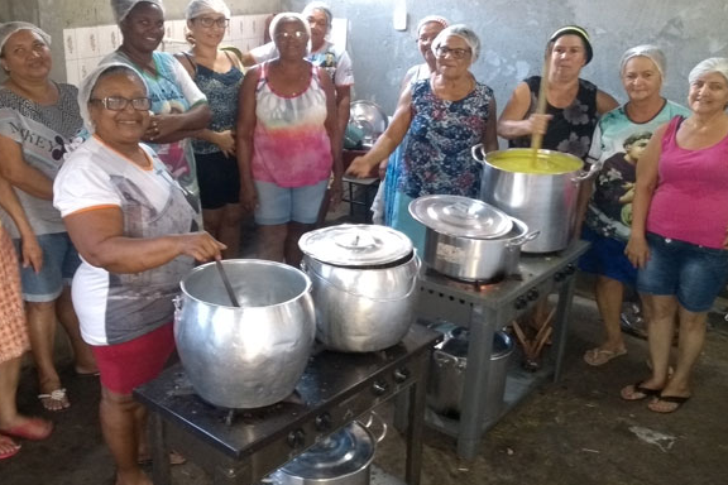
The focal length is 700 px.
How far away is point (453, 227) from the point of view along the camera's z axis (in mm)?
2641

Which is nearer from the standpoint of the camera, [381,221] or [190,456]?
[190,456]

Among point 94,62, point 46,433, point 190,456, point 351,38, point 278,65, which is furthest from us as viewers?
point 351,38

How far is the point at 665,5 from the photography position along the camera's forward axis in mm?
4125

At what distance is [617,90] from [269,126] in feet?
7.44

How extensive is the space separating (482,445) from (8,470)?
6.33 ft

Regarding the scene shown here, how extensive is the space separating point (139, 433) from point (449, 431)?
1.26 m

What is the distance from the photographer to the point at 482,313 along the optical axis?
8.73 feet

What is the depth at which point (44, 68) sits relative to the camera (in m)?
2.73

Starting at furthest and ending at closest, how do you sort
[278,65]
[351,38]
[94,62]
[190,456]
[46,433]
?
1. [351,38]
2. [94,62]
3. [278,65]
4. [46,433]
5. [190,456]

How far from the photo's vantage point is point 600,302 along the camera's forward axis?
3.68m

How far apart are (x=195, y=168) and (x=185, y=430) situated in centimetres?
170

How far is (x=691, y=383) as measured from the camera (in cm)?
360

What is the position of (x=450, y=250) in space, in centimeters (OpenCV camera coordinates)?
(32, 3, 266)

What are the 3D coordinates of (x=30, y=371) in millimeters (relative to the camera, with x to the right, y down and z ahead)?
(-1645, 640, 3411)

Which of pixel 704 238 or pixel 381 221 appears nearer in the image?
pixel 704 238

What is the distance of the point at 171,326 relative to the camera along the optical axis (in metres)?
2.29

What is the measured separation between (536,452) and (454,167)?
1.28 metres

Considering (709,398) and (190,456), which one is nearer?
(190,456)

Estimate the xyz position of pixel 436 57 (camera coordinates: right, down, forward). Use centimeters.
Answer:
(33, -84, 320)

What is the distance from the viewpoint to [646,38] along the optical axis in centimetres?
423

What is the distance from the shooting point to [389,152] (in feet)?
10.7

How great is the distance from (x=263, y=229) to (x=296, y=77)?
2.68 ft
